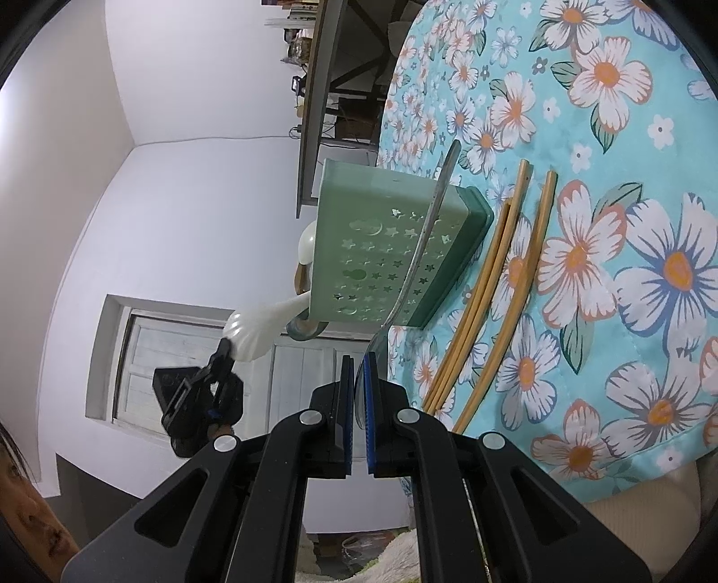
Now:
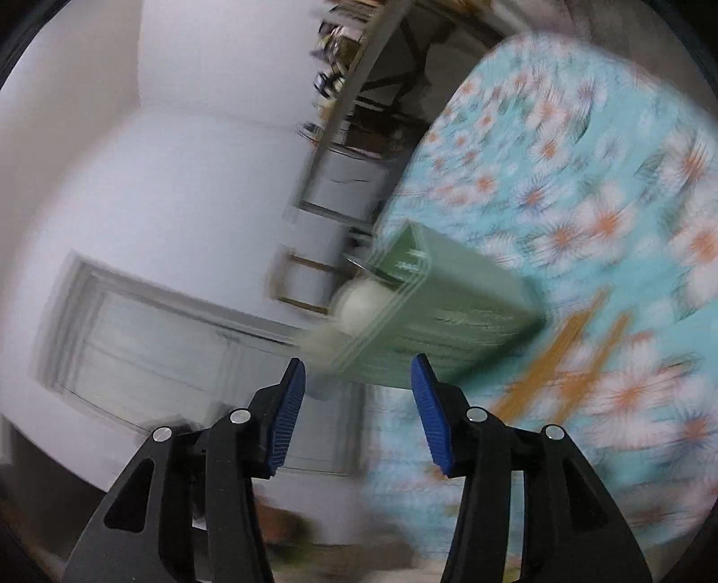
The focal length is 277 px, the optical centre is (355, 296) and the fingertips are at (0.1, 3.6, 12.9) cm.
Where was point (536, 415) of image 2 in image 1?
[497, 314]
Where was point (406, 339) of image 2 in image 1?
[350, 260]
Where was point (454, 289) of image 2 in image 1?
[357, 199]
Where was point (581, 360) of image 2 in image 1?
[522, 241]
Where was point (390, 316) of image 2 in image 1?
[320, 238]
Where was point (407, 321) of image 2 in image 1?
[338, 240]
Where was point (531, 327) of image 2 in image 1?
[480, 229]
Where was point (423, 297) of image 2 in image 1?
[333, 211]
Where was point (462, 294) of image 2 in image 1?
[366, 200]
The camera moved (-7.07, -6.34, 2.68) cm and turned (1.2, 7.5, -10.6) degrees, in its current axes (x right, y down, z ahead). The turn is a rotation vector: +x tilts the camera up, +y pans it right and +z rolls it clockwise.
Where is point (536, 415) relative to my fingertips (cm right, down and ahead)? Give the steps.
Same point in image 1: (497, 314)
Lens distortion: too large to triangulate
Depth ~ 17.6 cm
Right of the camera ~ 14.8 cm
Down from the camera ~ 9.8 cm
From the fingertips = (right, down, depth) - fingertips = (14.8, 9.8, 17.6) - (0.1, 3.6, 12.9) = (14.7, 6.2, 4.7) cm
Is that point where the fingertips would close? no
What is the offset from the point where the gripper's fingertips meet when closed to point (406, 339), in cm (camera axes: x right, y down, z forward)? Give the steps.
Same point in image 1: (350, 260)
Lens distortion: small
With the camera's turn undone = (350, 260) rotated by (-1.2, -7.5, 10.6) degrees = (320, 262)
Disparity in x = 320 - 406 = -86 px
Pixels from centre = 320 - 355 = -35 px
Depth = (focal length * move right - pixels from centre * move ahead) / disparity = (277 * (-7.07) - (-35) * 2.68) / (-86) = (-1958.39 - (-93.8)) / (-86) = -1864.59 / (-86) = 21.7 cm
Right of the camera = (x - centre x) * depth / focal length = (406 - 355) * 21.7 / 277 = 4.0 cm
Down from the camera = (y - centre y) * depth / focal length = (339 - 296) * 21.7 / 277 = 3.4 cm
From the fingertips = (right, down, depth) - fingertips = (4.0, 3.4, 21.7) - (0.1, 3.6, 12.9) = (3.9, -0.2, 8.8) cm
Is that point where the fingertips would close? no
